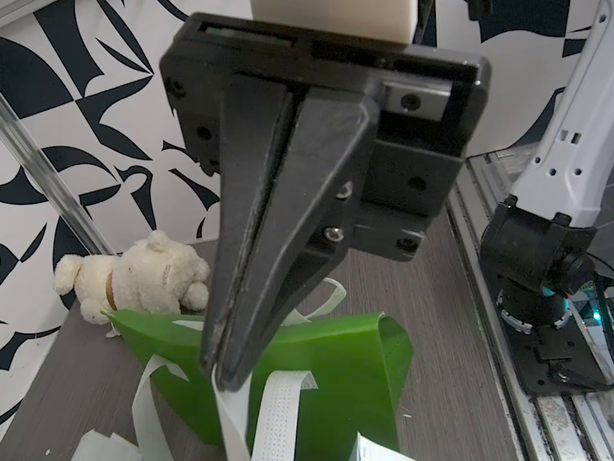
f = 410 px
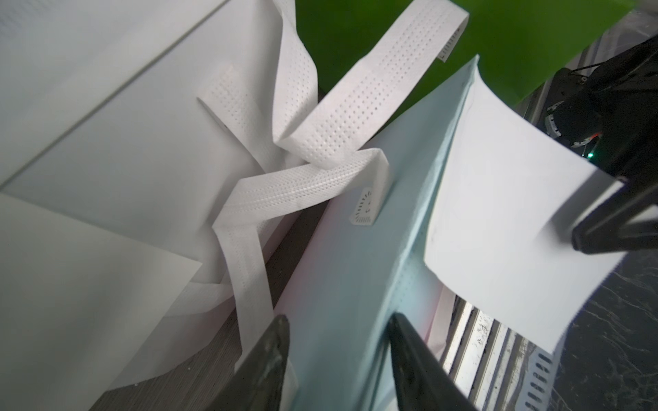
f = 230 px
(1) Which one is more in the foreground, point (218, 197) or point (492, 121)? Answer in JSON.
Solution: {"estimate": "point (492, 121)"}
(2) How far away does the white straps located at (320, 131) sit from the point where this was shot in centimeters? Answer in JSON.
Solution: {"estimate_cm": 9.7}
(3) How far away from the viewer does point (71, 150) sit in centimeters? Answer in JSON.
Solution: {"estimate_cm": 8.2}
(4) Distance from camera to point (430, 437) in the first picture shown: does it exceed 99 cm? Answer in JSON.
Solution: {"estimate": false}
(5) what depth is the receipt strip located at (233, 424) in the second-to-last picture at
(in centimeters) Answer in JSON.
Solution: {"estimate_cm": 9.9}
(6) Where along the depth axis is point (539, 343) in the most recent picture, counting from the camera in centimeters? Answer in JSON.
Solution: {"estimate_cm": 11.5}
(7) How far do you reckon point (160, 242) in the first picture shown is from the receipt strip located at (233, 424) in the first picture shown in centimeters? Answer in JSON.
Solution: {"estimate_cm": 53.1}
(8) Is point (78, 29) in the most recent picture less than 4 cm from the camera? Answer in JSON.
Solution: {"estimate": false}
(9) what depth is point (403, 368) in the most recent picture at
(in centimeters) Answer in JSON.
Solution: {"estimate_cm": 7.6}
